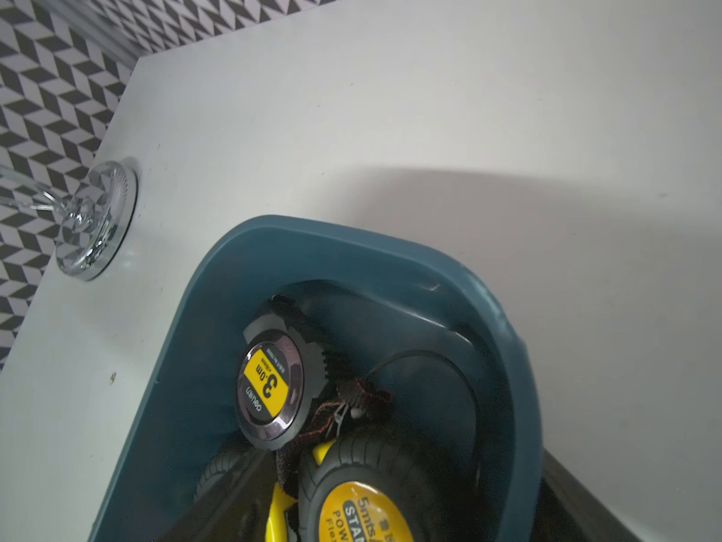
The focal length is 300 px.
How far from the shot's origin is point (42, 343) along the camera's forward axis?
1.375 ft

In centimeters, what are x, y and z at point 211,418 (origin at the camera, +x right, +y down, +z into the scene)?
(-8.1, 7.5, 16.3)

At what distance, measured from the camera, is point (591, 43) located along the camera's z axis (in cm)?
16.1

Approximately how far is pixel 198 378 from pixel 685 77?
0.27 meters

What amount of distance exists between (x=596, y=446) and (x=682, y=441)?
0.03 m

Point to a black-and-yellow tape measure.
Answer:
(363, 497)

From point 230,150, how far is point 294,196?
0.12 metres

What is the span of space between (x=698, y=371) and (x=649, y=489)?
44 mm

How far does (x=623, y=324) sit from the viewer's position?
0.399ft

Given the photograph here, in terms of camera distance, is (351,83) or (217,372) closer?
(217,372)

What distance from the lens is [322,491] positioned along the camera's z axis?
6.4cm

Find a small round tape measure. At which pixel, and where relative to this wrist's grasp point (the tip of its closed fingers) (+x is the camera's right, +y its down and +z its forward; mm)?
(270, 384), offset (-44, -5, 44)

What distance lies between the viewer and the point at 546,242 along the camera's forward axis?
145mm

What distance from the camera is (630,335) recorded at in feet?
0.39

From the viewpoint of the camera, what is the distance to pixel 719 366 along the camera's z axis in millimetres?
104

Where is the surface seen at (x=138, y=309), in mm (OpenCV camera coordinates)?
(-226, 37, 310)

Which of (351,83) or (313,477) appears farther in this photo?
(351,83)

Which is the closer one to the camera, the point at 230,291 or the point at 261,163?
the point at 230,291

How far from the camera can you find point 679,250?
11.9 centimetres
